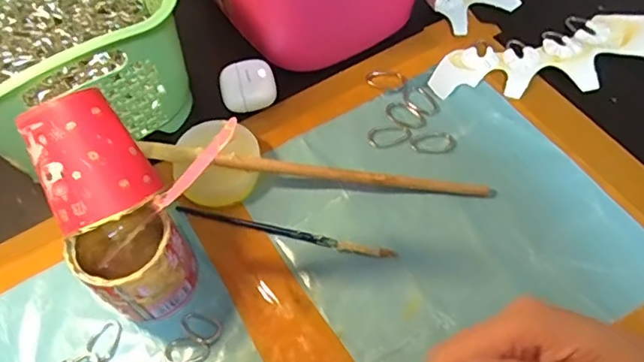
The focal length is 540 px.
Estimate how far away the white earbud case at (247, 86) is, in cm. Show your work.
Opposite edges: (219, 86), (276, 86)
Physical size parallel to the image plane ≈ 5.0 cm
Apparent size = 276 - 219 = 57 px
Distance from the camera = focal length * physical size / apparent size = 540 * 5.0 / 57 = 47.4 cm
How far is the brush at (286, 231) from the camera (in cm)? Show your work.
Opposite edges: (175, 209), (396, 256)
Physical size parallel to the image plane ≈ 16.9 cm
Apparent size = sqrt((396 - 175)^2 + (256 - 209)^2) = 226 px
Distance from the camera = focal length * physical size / apparent size = 540 * 16.9 / 226 = 40.4 cm
